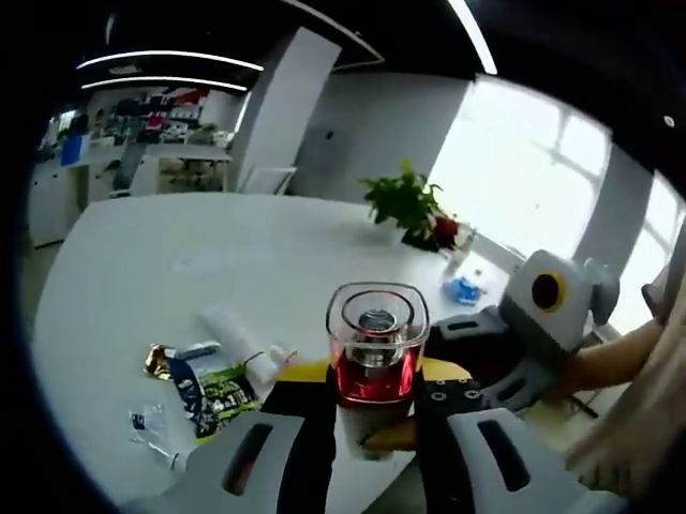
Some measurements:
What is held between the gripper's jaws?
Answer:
A clear-topped container with a red section
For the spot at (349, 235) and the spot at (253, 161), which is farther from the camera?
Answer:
The spot at (253, 161)
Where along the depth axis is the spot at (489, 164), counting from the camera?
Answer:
Approx. 187.2 cm
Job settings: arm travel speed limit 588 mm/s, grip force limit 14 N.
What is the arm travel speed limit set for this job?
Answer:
The arm travel speed limit is 588 mm/s.
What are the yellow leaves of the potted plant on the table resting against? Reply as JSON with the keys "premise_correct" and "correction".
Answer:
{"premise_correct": false, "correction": "The plant's leaves are green, not yellow."}
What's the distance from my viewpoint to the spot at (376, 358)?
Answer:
Approx. 8.1 cm
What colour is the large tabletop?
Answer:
White
